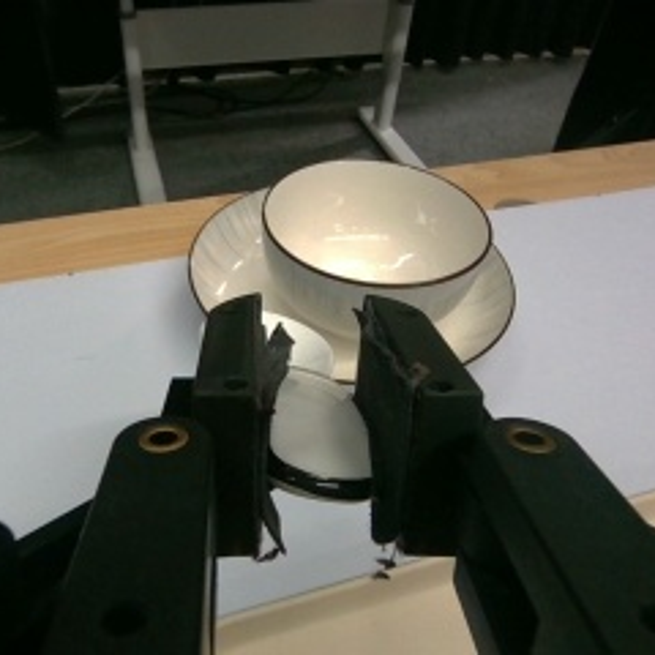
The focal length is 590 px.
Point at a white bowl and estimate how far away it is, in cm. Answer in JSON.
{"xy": [377, 230], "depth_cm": 34.7}
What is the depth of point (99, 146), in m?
1.810
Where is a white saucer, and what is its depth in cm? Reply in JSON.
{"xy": [225, 255], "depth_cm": 35.6}
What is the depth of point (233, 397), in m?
0.076
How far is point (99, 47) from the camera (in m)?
1.947
